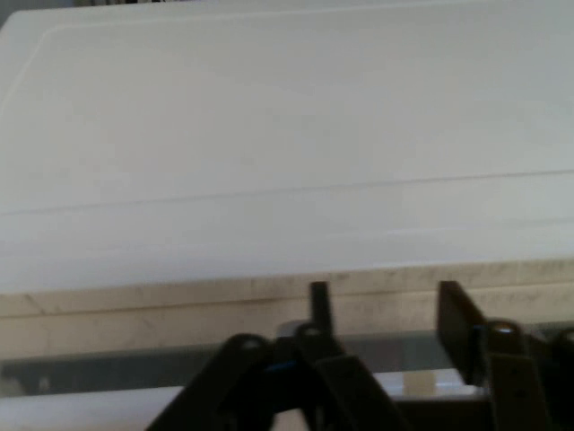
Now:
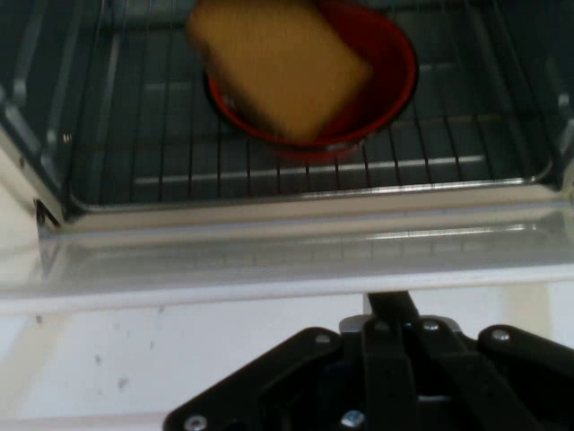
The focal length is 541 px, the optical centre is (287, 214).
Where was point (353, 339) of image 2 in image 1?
on the gripper
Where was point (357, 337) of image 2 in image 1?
on the gripper
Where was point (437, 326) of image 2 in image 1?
on the gripper
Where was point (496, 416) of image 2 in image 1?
on the gripper
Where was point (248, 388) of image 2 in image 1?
on the gripper
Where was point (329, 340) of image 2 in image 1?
on the gripper
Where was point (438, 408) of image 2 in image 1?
on the gripper
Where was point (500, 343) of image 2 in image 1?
on the gripper
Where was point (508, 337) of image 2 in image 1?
on the gripper
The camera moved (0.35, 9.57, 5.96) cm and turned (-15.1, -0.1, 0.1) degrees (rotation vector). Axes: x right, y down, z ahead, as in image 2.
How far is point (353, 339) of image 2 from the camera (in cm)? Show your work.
Match in image 1: it moves with the camera, so can't triangulate
Depth ≈ 13.9 cm
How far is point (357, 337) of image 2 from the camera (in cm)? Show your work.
Match in image 1: it moves with the camera, so can't triangulate
Depth ≈ 14.0 cm
